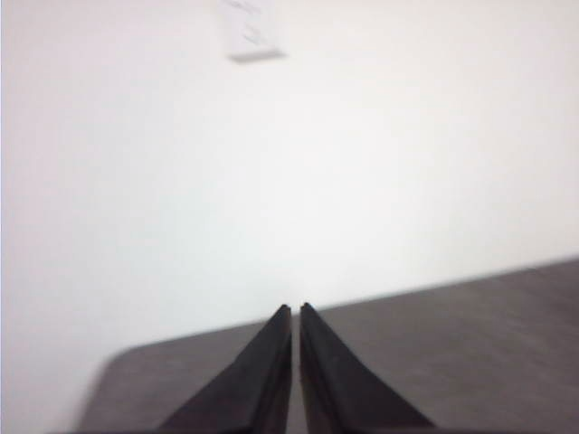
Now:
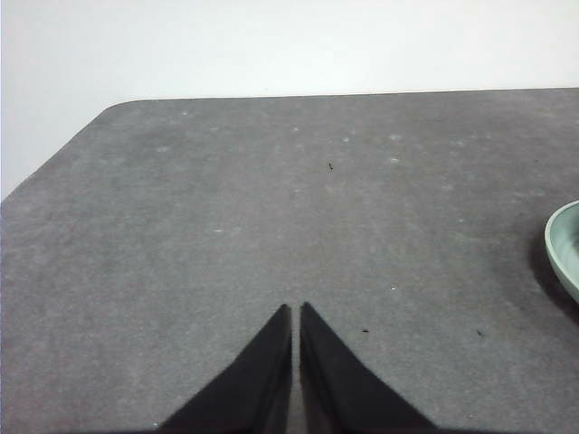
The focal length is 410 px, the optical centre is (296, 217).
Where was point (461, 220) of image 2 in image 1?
out of view
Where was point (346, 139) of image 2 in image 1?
hidden
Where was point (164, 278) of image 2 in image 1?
out of view
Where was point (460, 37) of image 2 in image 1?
[395, 253]
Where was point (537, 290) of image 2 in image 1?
out of view
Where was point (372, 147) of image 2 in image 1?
hidden
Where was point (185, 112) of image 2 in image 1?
[169, 360]
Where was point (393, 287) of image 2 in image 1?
out of view
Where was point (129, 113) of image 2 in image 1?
[118, 370]
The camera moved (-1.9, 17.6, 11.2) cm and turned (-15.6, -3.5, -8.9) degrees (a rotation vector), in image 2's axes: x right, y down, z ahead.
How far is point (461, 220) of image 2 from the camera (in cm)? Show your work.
In image 1: out of view, so can't triangulate
Depth by eye ~ 37.4 cm
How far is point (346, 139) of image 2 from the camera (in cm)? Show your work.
In image 1: hidden, so can't triangulate
Depth by eye ~ 53.7 cm
